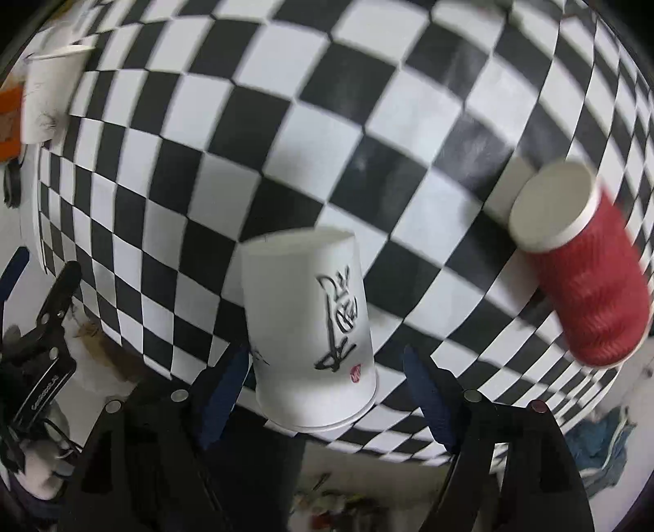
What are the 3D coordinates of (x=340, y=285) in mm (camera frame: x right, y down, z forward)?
(6, 3, 99)

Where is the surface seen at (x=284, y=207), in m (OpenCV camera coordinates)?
(-0.022, -0.037, 0.129)

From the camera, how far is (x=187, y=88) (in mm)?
96

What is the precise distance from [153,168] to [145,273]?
0.268ft

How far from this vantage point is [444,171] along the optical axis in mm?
110

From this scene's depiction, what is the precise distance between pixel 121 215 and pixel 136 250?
30 millimetres

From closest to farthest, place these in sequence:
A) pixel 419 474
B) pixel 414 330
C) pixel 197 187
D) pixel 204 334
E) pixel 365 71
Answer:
1. pixel 365 71
2. pixel 197 187
3. pixel 414 330
4. pixel 204 334
5. pixel 419 474

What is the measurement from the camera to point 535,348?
6.32 inches

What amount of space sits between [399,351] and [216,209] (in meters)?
0.152

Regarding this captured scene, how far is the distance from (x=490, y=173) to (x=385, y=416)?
22.0 centimetres

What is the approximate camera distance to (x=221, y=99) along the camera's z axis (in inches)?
3.96

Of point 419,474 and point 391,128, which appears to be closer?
point 391,128

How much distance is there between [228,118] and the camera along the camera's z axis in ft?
0.348

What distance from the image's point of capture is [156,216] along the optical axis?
0.446ft

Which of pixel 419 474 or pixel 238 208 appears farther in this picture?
pixel 419 474

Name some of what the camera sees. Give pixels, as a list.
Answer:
- red ribbed cup [580, 269]

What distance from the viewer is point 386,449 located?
24.9 centimetres

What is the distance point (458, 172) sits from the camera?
11.0 centimetres
